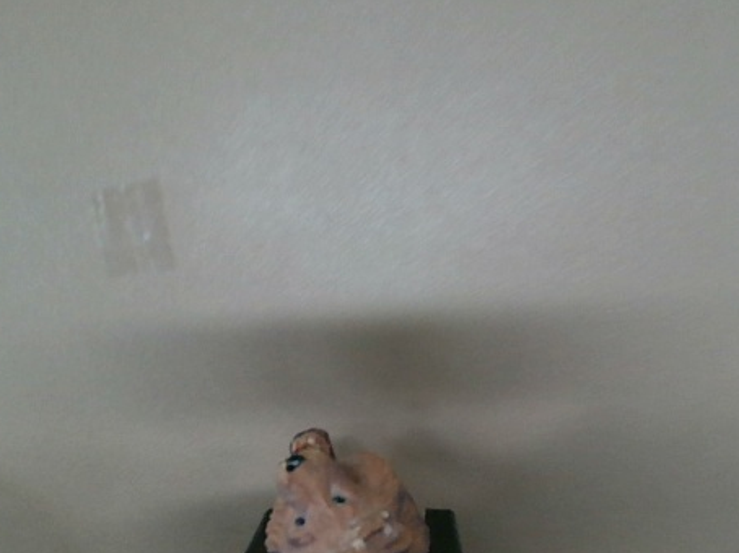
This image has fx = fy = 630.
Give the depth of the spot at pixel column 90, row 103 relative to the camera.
about 208 mm
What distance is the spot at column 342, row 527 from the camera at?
about 119 mm
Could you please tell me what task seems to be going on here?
Possibly approaching or picking up a figurine.
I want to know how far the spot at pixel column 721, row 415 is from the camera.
about 201 mm
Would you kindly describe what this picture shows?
A brownish-orange, animal-like figure with dark spots for features sits at the bottom edge with black parts on either side of it, in front of a plain, softly shadowed surface that has a patch of clear tape on it.
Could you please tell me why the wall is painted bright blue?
The wall isn't bright blue; it is a plain greyish-beige.
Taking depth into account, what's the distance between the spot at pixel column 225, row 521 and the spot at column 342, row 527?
about 106 mm
